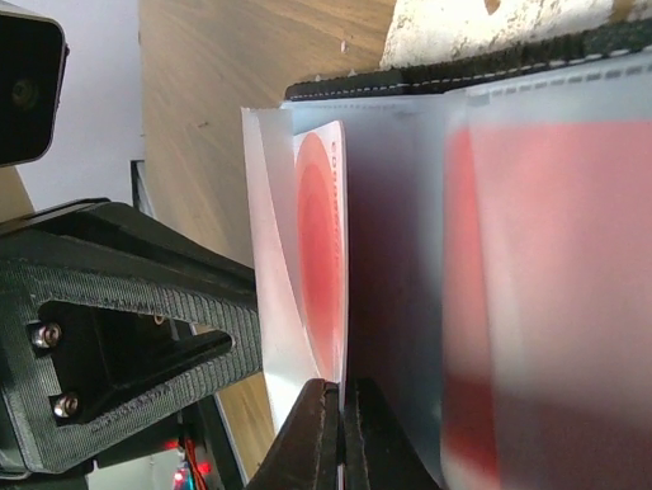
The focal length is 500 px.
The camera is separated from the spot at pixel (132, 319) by 6 in.
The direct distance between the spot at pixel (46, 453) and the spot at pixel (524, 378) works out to 5 in.
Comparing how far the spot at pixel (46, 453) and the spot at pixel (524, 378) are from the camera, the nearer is the spot at pixel (524, 378).
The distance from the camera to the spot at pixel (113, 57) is 19 in.
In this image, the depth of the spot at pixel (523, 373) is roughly 3 in.
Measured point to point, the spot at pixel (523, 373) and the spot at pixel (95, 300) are 4 in apart.
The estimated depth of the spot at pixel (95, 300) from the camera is 5 in.
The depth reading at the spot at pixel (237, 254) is 9 in.
